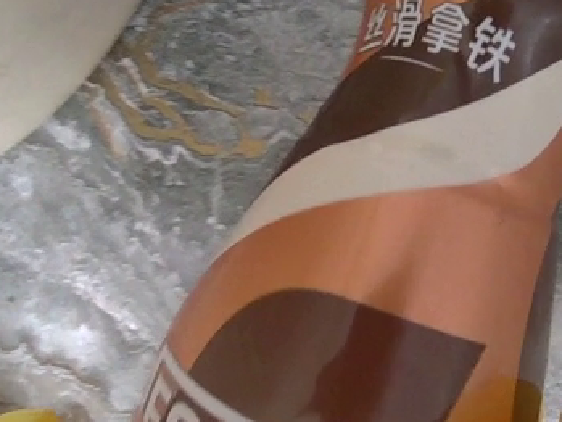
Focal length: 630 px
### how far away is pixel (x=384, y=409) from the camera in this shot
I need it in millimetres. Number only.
58

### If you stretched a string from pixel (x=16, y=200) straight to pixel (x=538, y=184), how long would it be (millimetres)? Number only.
126

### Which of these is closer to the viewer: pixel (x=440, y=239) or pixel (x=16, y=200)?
pixel (x=440, y=239)

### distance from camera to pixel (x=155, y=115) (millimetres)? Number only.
137

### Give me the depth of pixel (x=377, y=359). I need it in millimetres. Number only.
58

